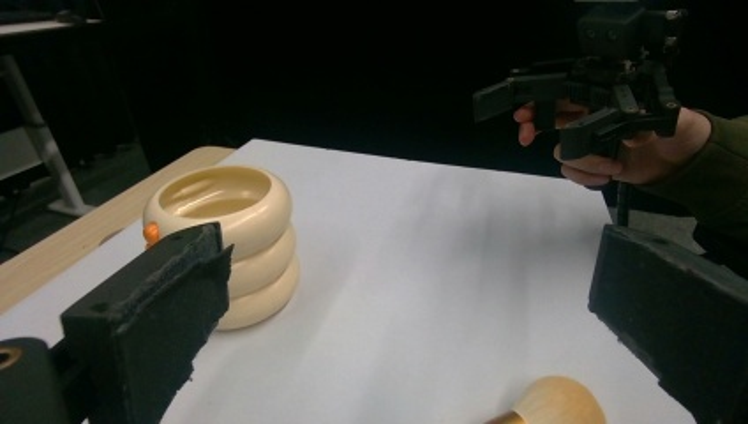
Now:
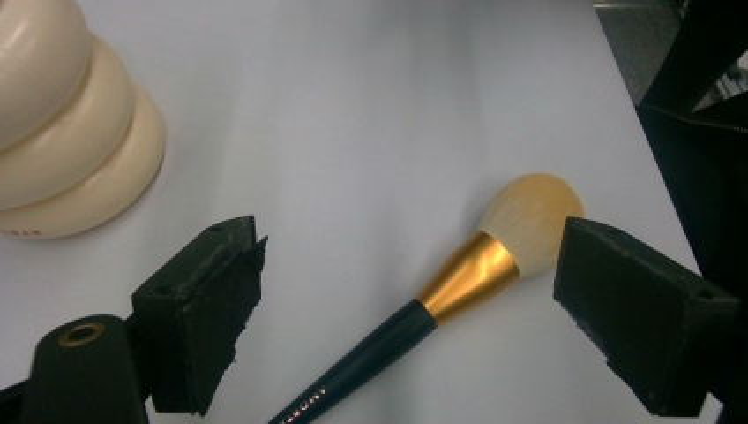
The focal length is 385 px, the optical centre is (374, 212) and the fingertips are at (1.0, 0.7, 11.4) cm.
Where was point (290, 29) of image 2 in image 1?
[398, 239]
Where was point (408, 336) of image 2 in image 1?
out of view
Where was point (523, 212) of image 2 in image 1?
[547, 402]
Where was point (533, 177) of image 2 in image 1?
[558, 378]
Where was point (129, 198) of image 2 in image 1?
[262, 316]
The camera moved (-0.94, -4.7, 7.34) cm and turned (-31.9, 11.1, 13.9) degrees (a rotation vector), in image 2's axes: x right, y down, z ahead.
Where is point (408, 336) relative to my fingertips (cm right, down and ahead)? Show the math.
Same point in image 1: out of view, so can't triangulate
Estimated depth ~ 17.1 cm
Right of the camera = (x - centre x) * depth / focal length = (408 - 374) * 17.1 / 385 = 1.5 cm
Down from the camera = (y - centre y) * depth / focal length = (336 - 212) * 17.1 / 385 = 5.5 cm
Offset = (right, down, depth) - fingertips = (1.5, 5.5, 17.1) - (1.0, 0.7, 11.4) = (0.5, 4.8, 5.7) cm
Between the fingers? no
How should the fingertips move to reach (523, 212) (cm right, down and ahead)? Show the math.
Same point in image 1: (547, 402)
Lens distortion: small
Without the rotation = (547, 402) rotated by (31.9, -11.1, -13.9) degrees = (464, 140)
Disparity in y = 140 - 212 = -72 px
Pixels from centre = 140 - 212 = -72 px
Depth = (focal length * move down - pixels from centre * move ahead) / disparity = (385 * (-4.7) - (-72) * 7.34) / (-72) = (-1809.5 - (-528.48)) / (-72) = -1281.02 / (-72) = 17.8 cm
Right of the camera = (x - centre x) * depth / focal length = (523 - 374) * 17.8 / 385 = 6.9 cm
Down from the camera = (y - centre y) * depth / focal length = (212 - 212) * 17.8 / 385 = 0.0 cm
Offset = (right, down, depth) - fingertips = (6.9, 0.0, 17.8) - (1.0, 0.7, 11.4) = (5.9, -0.7, 6.4) cm
Between the fingers? no
